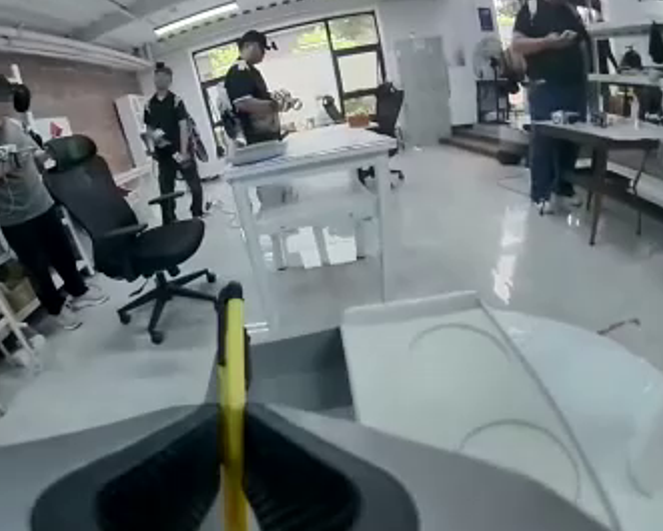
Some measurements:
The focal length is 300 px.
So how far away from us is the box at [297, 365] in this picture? 0.32 meters
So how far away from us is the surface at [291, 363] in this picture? 0.32 meters
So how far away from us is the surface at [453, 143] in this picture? 4.88 meters
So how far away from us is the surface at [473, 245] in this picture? 2.03 meters
